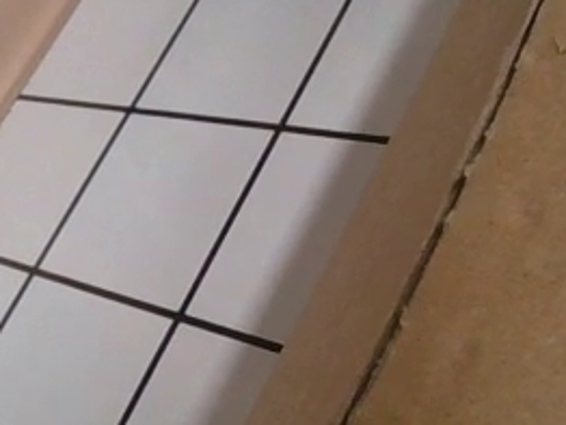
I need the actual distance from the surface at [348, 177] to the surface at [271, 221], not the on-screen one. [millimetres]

Approximately 38 millimeters.

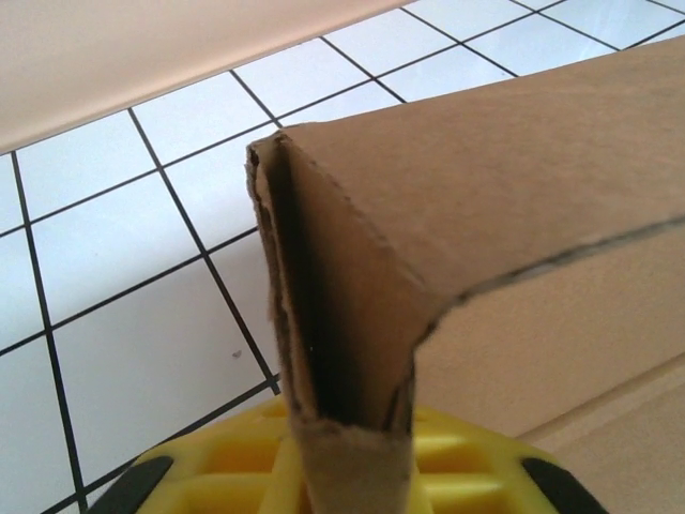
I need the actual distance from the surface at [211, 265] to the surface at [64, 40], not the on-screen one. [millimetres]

Approximately 256 millimeters.

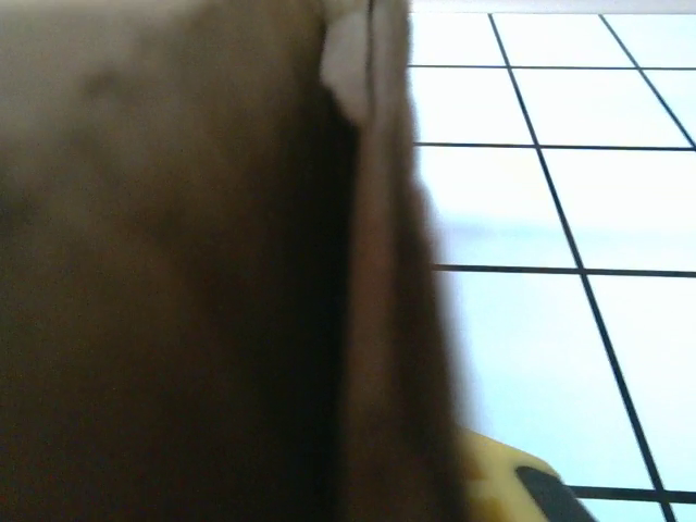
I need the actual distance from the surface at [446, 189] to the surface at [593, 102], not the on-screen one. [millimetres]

Approximately 147 millimeters.

